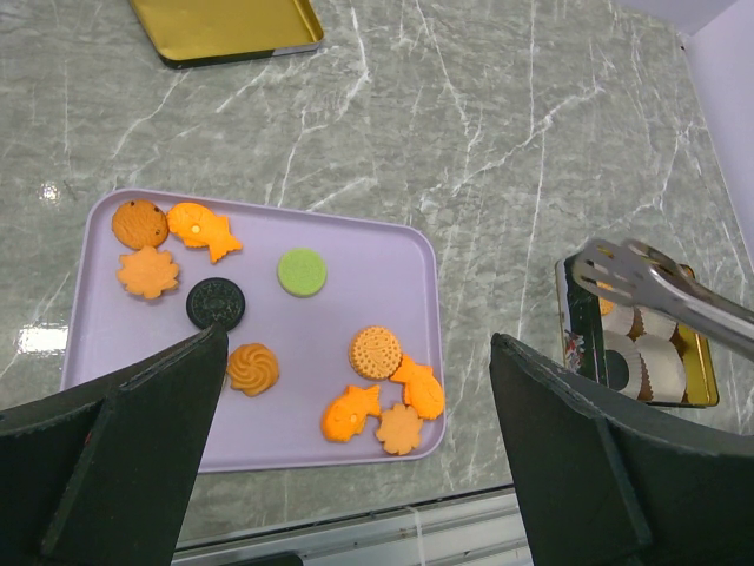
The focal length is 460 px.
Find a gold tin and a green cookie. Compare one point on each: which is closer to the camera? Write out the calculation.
Gold tin: pixel (580, 317), depth ≈ 50.1 cm
Green cookie: pixel (302, 270), depth ≈ 41.5 cm
Compare the depths: 41.5 < 50.1
Closer: green cookie
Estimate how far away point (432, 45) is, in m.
0.572
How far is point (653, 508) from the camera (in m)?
0.062
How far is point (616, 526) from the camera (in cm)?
7.2
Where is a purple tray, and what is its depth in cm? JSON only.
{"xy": [381, 283], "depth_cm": 44.8}
